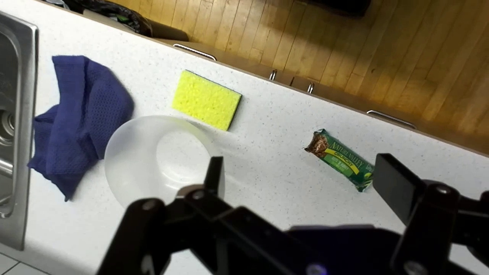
How far should the jaws open to grab the yellow sponge, in cm?
=> About 7.4 centimetres
Actual length of the yellow sponge, please. (in cm)
=> About 11.3 centimetres
Compute the depth of the plastic bowl in camera coordinates. (in cm)
=> About 52.6 centimetres
How far is the blue cloth from me, looking through this camera, in cm?
=> About 51.2 centimetres
What depth would a depth sensor at the camera report for the counter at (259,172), in cm?
=> About 52.3 centimetres
